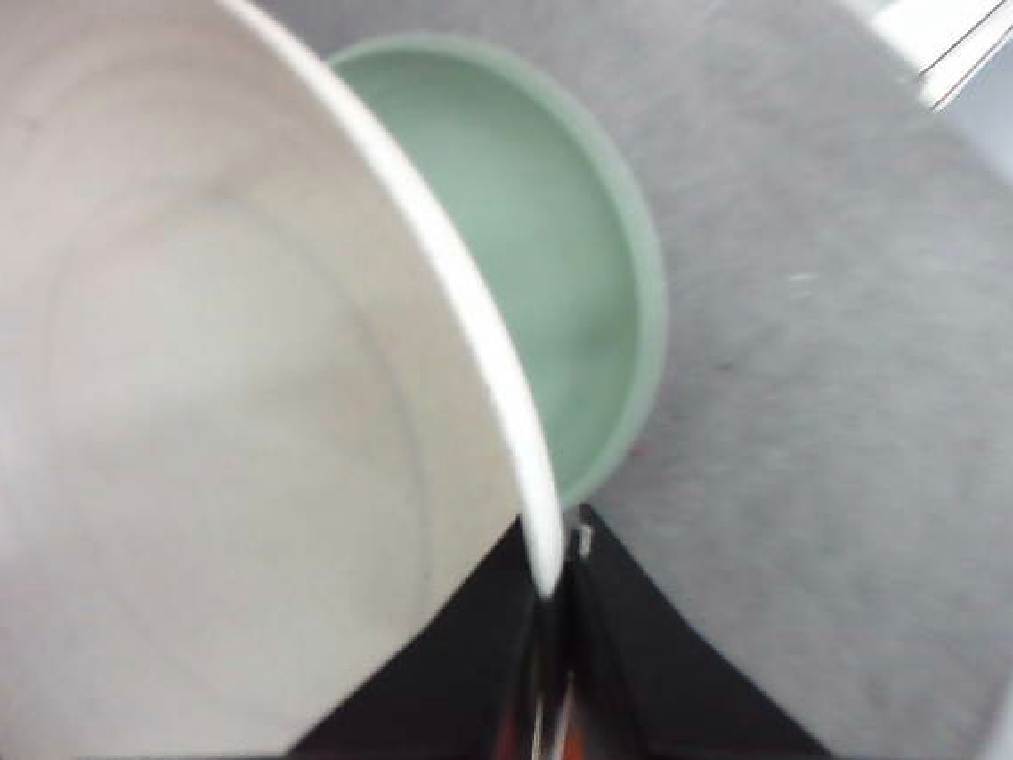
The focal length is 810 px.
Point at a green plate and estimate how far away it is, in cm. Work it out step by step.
Position in the image: (536, 189)
Edge pixels: (436, 36), (641, 422)
Size in the image = √((641 - 436)² + (422 - 36)²) = 437 px
True size ≈ 16.1 cm
Distance from the camera = focal length × true size / size in the image = 810 × 16.1 / 437 = 29.8 cm
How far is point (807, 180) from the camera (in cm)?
61.3
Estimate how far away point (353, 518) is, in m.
0.161
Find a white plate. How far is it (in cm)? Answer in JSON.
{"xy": [255, 435], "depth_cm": 16.8}
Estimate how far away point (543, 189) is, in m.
0.313
